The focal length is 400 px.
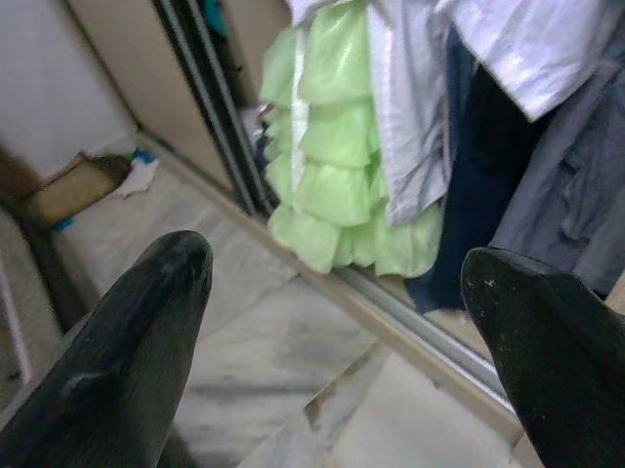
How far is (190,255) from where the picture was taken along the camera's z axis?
85 millimetres

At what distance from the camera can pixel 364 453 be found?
0.697 m

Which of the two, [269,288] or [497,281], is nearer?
[497,281]

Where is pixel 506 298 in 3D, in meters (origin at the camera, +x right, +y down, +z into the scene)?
(0.040, 0.014, 0.083)

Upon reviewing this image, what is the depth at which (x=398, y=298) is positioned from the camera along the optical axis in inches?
31.87

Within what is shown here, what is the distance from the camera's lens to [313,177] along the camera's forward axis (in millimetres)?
614

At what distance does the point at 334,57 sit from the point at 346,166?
0.491 feet

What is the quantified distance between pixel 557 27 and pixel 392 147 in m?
0.223

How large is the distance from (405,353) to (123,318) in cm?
79.1

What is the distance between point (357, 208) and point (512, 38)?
1.008 feet

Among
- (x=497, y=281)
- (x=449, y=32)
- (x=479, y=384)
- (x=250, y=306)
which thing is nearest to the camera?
(x=497, y=281)

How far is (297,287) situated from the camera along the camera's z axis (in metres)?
0.943

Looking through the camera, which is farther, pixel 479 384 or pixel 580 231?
pixel 479 384

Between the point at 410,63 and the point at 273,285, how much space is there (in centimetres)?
64.5

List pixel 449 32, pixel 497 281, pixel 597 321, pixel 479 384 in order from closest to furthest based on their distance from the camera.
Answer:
pixel 597 321, pixel 497 281, pixel 449 32, pixel 479 384

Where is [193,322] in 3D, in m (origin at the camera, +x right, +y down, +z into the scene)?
(-0.027, 0.020, 0.088)

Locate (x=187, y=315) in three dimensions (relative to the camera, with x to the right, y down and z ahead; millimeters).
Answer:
(-26, 17, 82)

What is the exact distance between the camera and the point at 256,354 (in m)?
0.854

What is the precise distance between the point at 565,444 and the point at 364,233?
568mm

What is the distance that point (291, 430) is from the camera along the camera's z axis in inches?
29.52

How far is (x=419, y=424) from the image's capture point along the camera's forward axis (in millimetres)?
702

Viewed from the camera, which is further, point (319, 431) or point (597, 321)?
point (319, 431)

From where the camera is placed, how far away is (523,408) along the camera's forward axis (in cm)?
7.8
